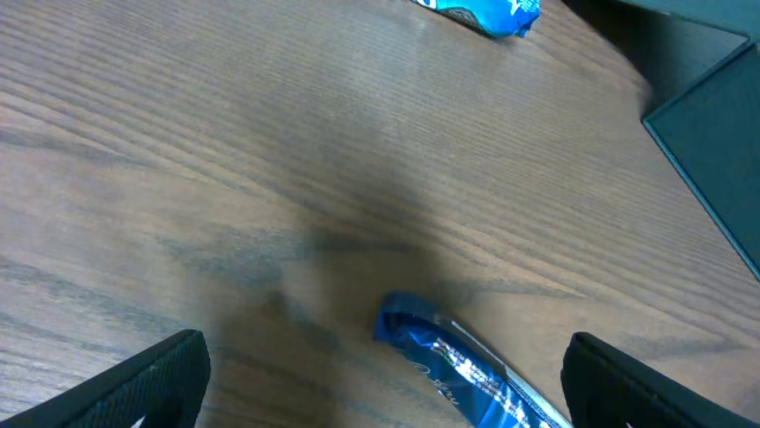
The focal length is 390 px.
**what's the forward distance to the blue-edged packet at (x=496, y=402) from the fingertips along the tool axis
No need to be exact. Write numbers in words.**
five centimetres

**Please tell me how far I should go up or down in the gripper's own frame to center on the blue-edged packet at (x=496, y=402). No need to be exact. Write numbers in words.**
nine centimetres down

